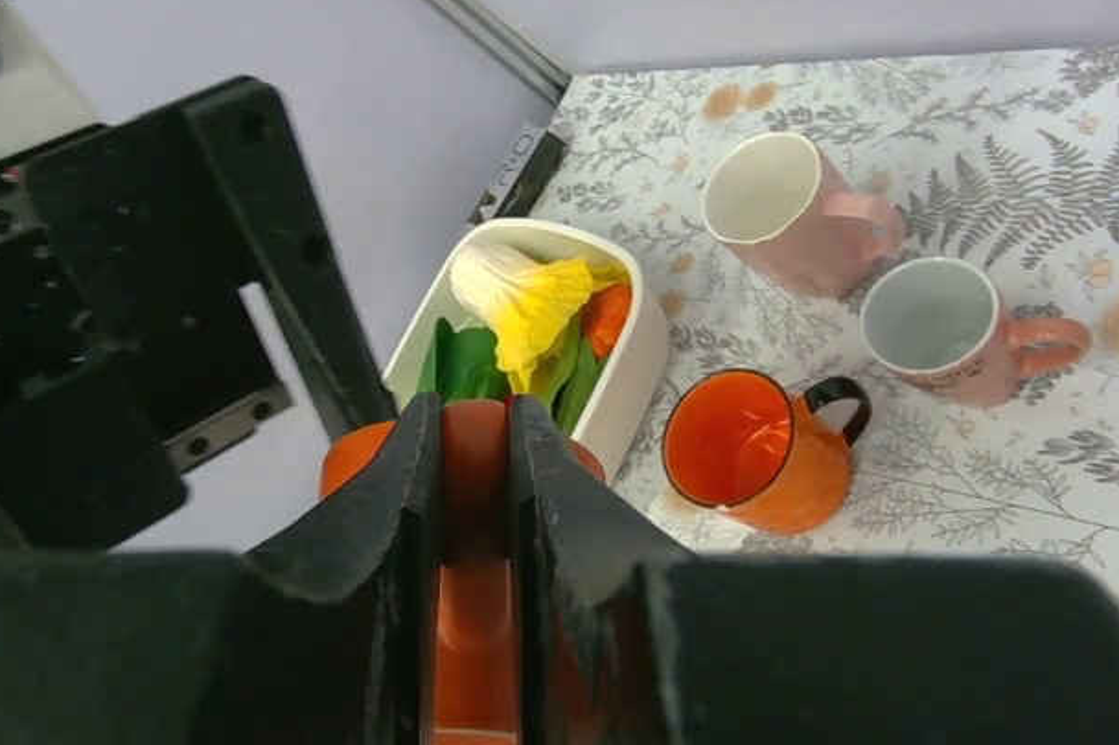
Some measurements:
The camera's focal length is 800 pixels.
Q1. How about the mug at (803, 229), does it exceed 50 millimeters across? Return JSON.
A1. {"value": true}

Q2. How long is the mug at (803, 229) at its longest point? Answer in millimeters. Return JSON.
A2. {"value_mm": 120}

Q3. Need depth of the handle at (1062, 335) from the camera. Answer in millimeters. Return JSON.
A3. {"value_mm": 386}

